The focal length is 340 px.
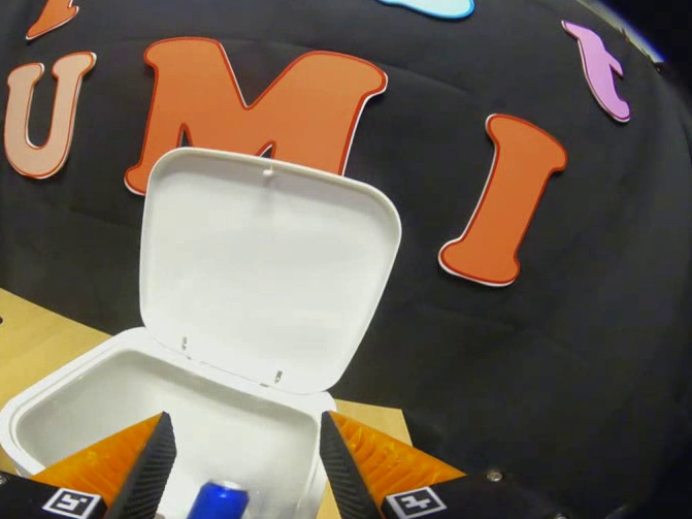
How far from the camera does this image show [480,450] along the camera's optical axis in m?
0.643

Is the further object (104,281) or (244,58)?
(104,281)

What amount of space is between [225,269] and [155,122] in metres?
0.341

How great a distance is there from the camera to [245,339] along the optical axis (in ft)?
0.789

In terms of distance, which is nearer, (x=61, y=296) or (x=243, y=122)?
(x=243, y=122)

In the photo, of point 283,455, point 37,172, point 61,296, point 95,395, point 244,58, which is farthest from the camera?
point 61,296

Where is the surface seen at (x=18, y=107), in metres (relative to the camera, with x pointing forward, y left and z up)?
(0.343, 0.616, 0.388)

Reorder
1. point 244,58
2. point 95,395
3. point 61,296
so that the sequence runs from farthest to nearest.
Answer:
point 61,296 → point 244,58 → point 95,395

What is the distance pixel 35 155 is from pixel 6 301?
471mm

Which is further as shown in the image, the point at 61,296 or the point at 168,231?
the point at 61,296

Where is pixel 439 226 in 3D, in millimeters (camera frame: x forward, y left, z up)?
(467, -139, 54)

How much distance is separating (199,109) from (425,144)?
0.312 metres

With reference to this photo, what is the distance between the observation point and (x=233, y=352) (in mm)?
245

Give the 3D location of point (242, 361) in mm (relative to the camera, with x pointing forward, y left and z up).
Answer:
(247, 81, -95)

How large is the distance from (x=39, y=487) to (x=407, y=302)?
0.512 m

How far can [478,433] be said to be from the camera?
2.114 ft

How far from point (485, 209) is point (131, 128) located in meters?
0.547

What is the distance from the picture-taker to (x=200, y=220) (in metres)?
0.215

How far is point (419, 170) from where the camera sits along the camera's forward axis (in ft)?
1.423

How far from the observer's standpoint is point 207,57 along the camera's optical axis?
352 mm

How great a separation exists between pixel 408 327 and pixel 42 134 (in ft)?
2.571

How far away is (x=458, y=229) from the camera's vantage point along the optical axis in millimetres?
469

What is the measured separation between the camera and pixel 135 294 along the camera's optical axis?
1.693 feet
